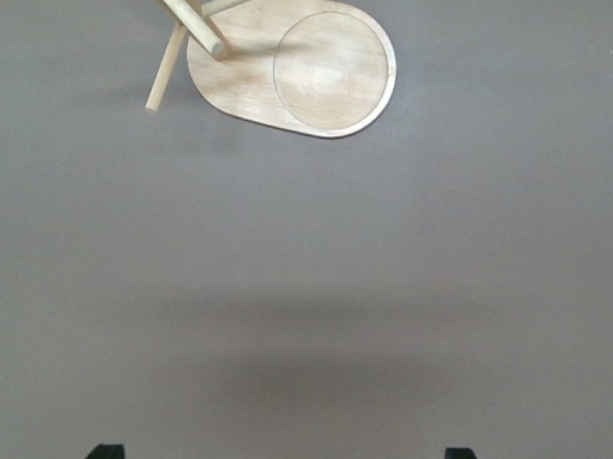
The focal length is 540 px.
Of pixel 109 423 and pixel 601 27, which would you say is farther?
pixel 109 423

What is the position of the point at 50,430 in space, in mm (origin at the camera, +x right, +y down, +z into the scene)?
(-302, 238, 630)

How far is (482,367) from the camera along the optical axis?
595 mm

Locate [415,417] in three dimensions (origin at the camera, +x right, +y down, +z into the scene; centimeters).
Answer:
(12.5, 21.6, 60.4)

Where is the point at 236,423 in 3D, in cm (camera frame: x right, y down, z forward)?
(-8.1, 22.5, 61.7)

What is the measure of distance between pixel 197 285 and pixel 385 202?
0.748ft

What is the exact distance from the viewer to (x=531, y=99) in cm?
56.8

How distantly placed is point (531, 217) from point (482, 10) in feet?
0.734

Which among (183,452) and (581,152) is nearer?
(581,152)

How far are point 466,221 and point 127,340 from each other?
402mm

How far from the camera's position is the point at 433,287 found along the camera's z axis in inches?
23.26

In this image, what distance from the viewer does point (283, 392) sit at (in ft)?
2.003

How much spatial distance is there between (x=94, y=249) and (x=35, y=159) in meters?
0.117

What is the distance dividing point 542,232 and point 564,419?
0.217m

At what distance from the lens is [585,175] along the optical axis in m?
0.571

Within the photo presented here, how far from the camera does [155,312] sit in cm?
61.0

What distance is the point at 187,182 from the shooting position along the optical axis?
596mm

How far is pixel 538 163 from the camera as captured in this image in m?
0.573

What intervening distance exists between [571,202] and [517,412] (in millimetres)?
243

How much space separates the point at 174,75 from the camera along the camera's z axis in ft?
1.926
